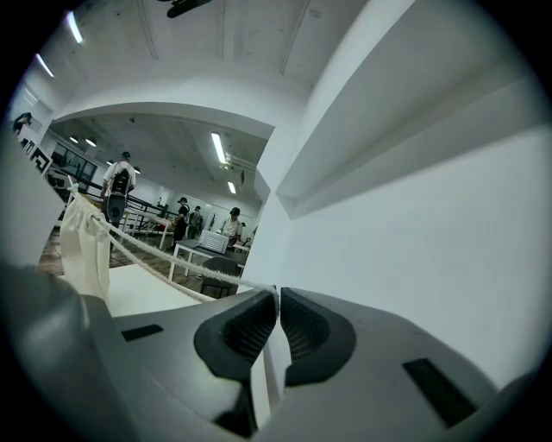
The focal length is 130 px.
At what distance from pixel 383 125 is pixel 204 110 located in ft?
5.036

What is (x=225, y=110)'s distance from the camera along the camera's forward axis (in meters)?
0.958

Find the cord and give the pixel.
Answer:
(164, 257)

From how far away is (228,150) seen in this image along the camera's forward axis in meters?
3.326

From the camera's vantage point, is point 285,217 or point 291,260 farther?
point 285,217

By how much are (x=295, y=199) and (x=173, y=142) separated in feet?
17.489

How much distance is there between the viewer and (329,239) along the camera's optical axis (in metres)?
0.384

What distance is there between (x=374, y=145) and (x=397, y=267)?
0.320 meters

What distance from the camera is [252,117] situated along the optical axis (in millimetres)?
1008

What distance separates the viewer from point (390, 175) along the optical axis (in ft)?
0.727

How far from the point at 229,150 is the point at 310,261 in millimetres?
3958

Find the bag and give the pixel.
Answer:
(84,242)

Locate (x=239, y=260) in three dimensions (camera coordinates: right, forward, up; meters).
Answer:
(-0.594, 1.851, -0.562)

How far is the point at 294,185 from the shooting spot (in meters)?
0.696

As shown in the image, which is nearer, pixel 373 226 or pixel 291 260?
pixel 373 226

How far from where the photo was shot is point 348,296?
0.238m

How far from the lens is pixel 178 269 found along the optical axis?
2.265 metres

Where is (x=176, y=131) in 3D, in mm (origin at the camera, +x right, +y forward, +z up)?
(-3139, 2857, 2777)

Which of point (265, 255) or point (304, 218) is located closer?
point (304, 218)
